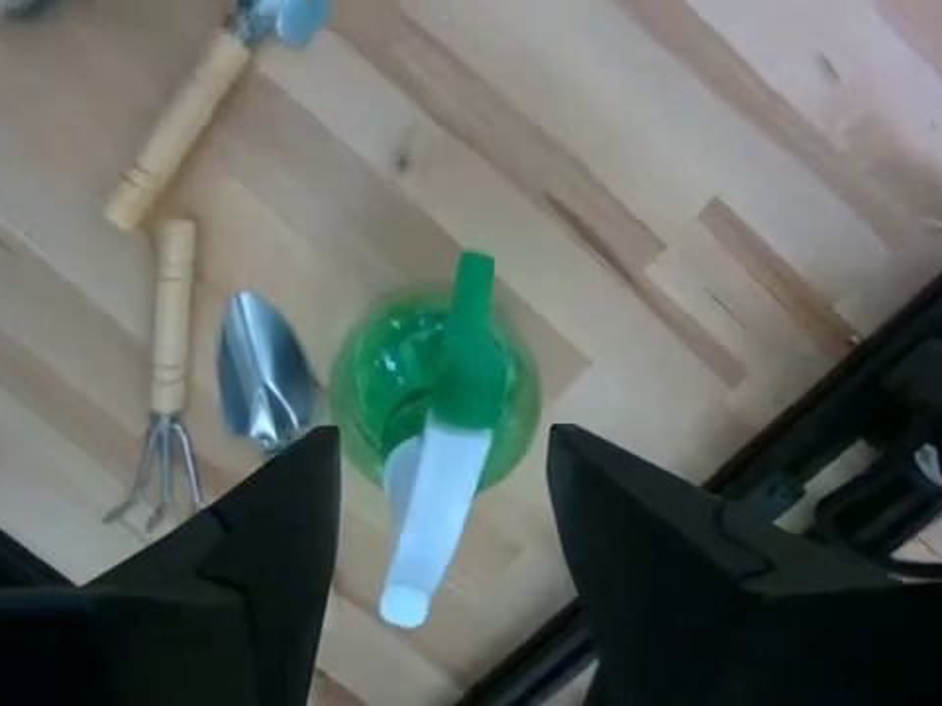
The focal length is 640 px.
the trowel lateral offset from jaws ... Left: 7 centimetres.
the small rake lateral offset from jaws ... Left: 12 centimetres.
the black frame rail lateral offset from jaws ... Right: 18 centimetres.
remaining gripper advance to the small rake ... 18 centimetres.
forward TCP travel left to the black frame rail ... 15 centimetres.
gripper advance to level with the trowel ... 18 centimetres.
